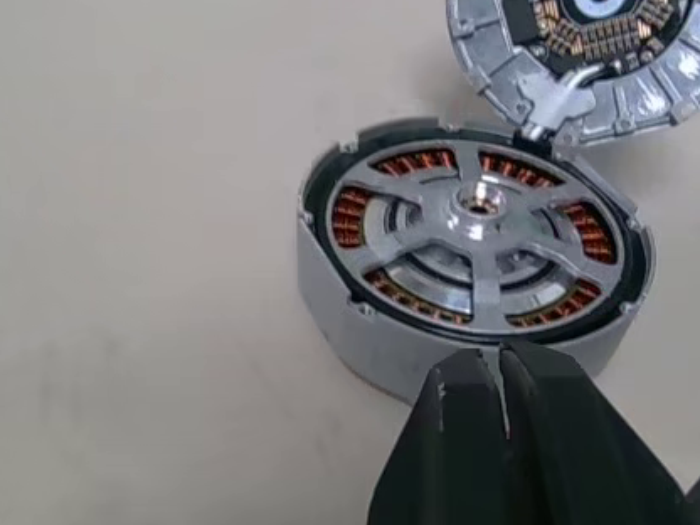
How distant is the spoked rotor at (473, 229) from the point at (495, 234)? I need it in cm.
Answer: ~0.5cm
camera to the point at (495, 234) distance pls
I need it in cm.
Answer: ~15.6cm
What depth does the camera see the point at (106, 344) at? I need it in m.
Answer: ~0.163m
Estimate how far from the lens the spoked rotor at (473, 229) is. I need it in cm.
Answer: ~15.7cm
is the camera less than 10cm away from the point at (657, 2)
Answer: No
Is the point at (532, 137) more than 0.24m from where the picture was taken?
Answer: No
